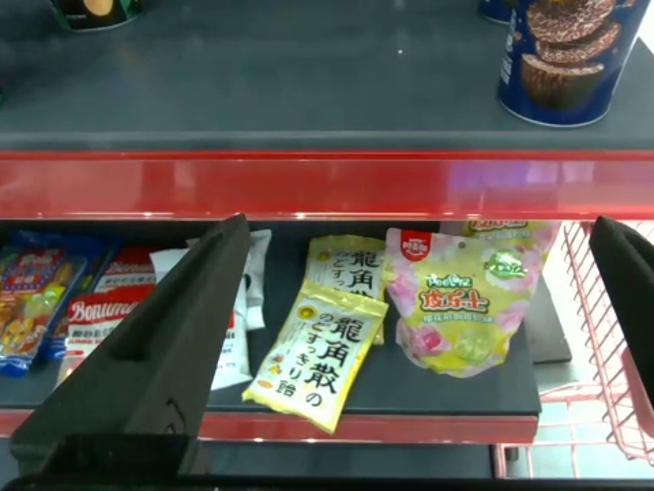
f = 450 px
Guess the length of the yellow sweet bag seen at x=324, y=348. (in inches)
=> Somewhere around 7.1 inches.
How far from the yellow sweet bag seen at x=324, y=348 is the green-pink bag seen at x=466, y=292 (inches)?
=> Best guess: 8.5 inches.
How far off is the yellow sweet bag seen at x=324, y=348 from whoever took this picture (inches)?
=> About 23.8 inches.
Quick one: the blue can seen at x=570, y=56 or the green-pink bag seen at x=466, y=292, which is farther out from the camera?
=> The green-pink bag is further away.
